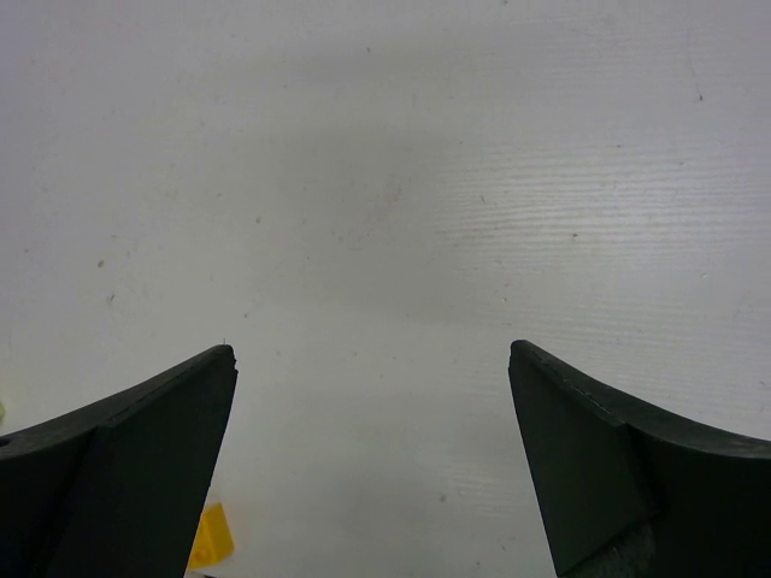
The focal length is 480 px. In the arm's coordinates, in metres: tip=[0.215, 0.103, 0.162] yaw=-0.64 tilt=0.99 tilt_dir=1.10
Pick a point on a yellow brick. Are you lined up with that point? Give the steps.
Yellow brick: pixel (212, 544)
Where the gripper would land if lowered straight down: (439, 346)
Offset right in the picture: about -0.143 m
Offset up in the picture: about -0.121 m
Picture right, in the arm's axes = (cos(yaw), sin(yaw)) = (cos(-0.64), sin(-0.64)) = (0.802, -0.597)
Picture up, in the arm's axes = (-sin(yaw), cos(yaw)) = (0.597, 0.802)
Move = offset right * picture right + offset up * picture up = -0.143 * (0.802, -0.597) + (-0.121) * (0.597, 0.802) = (-0.187, -0.012) m
Goal = tip + move = (0.215, 0.103) + (-0.187, -0.012) = (0.028, 0.091) m
Distance to move = sqrt((-0.187)^2 + (-0.012)^2) = 0.187 m
Lined up (within 0.02 m)? 0.187 >= 0.02, so no
